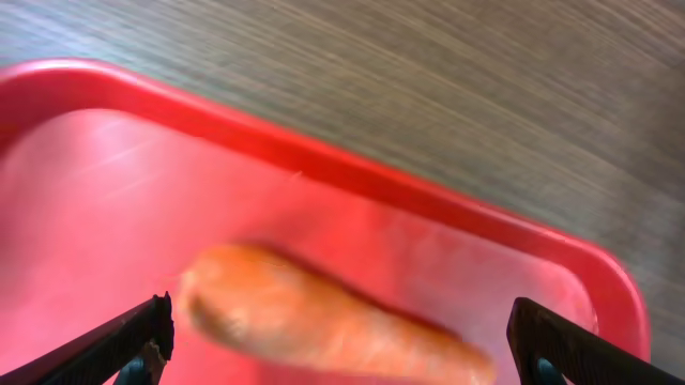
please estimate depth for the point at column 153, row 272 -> 13.8 centimetres
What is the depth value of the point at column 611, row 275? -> 16.2 centimetres
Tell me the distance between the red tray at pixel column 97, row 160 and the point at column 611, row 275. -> 23.0 centimetres
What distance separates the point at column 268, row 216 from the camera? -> 14.6 centimetres
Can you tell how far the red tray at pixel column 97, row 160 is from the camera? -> 13.4 centimetres
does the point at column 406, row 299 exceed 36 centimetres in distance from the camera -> no
